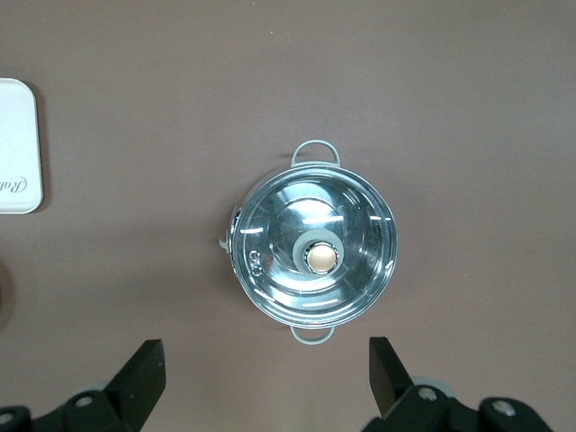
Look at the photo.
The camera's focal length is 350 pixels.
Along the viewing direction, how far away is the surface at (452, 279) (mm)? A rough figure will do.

661 millimetres

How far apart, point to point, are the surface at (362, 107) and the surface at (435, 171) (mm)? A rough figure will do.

177 millimetres

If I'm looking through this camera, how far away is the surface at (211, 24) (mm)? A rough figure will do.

577 millimetres

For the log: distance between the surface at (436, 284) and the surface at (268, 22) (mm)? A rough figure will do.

560 millimetres

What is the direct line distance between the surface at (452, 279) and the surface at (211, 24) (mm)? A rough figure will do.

628 millimetres

